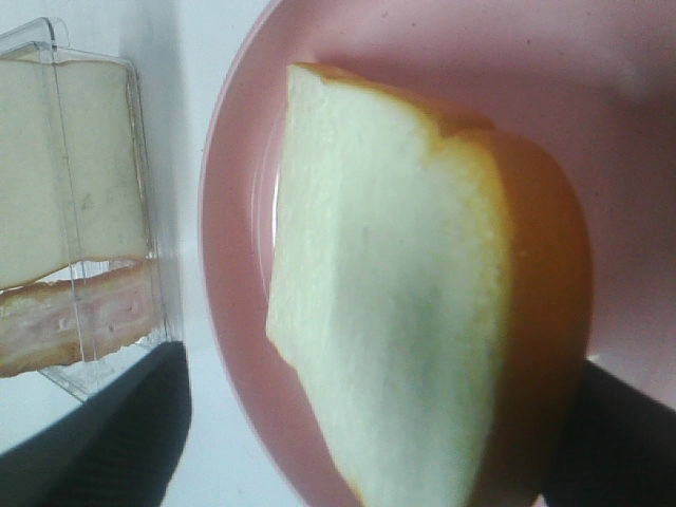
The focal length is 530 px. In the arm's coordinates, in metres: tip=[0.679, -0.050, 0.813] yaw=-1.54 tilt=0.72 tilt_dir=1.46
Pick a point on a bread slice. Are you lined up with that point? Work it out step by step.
Bread slice: pixel (76, 210)
Where the gripper would land if it went straight down: (472, 290)
Gap right in the image ≈ -0.193 m
Gap up in the image ≈ 0.002 m
Image right, in the arm's axes = (cos(yaw), sin(yaw)) = (cos(-1.54), sin(-1.54)) = (0.031, -1.000)
Image up, in the arm's axes = (-sin(yaw), cos(yaw)) = (1.000, 0.031)
Move = gap right * image right + gap up * image up = -0.193 * (0.031, -1.000) + 0.002 * (1.000, 0.031) = (-0.004, 0.193) m
Target = tip + move = (0.679, -0.050) + (-0.004, 0.193) = (0.675, 0.143) m
Length of the move = sqrt((-0.004)^2 + 0.193^2) = 0.193 m
Lined up (within 0.02 m)? 0.193 >= 0.02, so no
